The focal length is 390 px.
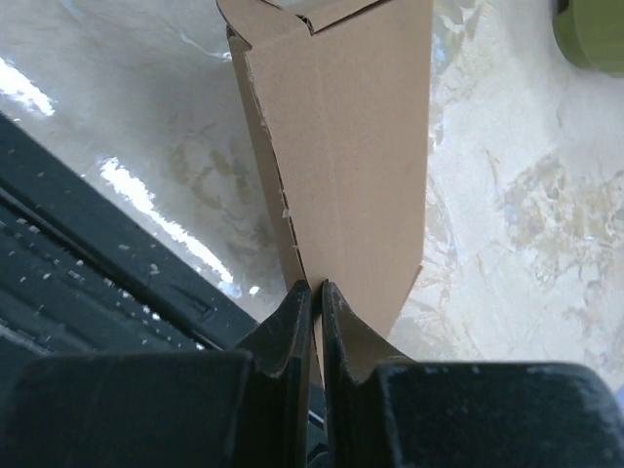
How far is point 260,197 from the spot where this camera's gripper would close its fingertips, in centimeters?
13.9

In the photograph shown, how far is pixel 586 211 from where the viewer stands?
15.40 inches

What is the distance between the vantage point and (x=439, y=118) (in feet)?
0.99

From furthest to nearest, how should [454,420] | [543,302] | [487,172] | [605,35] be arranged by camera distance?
[543,302], [487,172], [605,35], [454,420]

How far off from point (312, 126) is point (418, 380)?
0.12 m

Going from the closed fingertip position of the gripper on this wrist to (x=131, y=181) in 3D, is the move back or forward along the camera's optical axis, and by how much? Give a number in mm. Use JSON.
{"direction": "forward", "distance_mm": 93}

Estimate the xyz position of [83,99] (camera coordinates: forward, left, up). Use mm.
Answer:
(220, 137, 81)

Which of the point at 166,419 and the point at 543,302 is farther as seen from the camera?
the point at 543,302

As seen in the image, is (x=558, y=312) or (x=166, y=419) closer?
(x=166, y=419)

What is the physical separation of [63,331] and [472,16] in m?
0.36

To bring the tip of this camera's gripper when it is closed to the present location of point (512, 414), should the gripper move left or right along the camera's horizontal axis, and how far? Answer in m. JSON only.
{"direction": "right", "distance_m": 0.017}

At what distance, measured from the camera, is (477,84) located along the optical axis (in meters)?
0.30

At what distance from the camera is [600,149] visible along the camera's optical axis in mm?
370

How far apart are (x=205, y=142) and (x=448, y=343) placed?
0.30m

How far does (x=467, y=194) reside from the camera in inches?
13.12

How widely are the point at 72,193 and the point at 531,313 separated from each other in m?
0.44

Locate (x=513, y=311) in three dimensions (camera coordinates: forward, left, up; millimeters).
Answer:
(401, -204, -75)

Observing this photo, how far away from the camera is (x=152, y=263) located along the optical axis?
264 millimetres

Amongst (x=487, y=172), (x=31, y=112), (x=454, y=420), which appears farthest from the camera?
(x=487, y=172)

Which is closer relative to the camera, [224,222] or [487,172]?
[224,222]

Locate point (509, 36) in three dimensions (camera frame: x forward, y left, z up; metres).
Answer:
(0.299, -0.150, 0.160)

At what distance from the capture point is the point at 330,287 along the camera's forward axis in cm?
13.1

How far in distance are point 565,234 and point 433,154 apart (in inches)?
7.60

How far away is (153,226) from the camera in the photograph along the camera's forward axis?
25.5 centimetres

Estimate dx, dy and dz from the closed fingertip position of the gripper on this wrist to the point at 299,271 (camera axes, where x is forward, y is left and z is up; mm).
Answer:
(6, 7, 5)

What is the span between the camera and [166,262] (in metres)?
0.27

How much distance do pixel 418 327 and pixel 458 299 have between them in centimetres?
4.8
